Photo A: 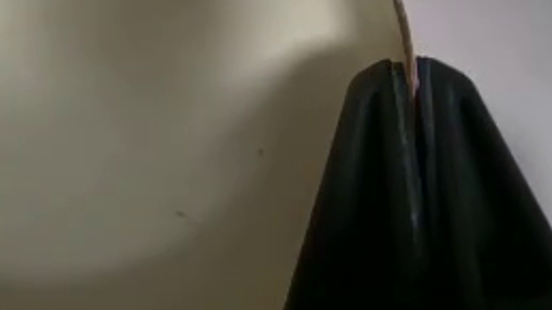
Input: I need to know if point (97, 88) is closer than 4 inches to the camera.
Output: No.
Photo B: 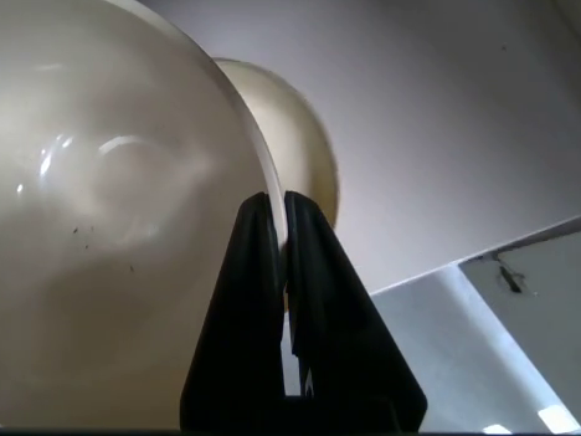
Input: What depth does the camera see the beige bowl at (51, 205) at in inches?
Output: ~6.4 inches.
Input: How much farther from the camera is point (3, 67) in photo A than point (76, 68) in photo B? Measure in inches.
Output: 0.9 inches.
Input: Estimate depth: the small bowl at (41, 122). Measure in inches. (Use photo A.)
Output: ~6.4 inches.
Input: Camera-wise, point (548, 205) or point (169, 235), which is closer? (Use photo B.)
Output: Point (169, 235).
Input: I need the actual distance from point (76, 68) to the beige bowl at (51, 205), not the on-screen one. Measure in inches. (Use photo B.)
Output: ~2.3 inches.
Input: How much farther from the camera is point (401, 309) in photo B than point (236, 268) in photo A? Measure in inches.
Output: 17.6 inches.
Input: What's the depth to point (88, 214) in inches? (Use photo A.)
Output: ~6.3 inches.
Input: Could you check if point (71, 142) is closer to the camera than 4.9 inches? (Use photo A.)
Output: No.
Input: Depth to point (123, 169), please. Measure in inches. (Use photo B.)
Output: ~6.6 inches.
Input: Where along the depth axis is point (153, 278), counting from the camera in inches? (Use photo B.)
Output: ~6.6 inches.
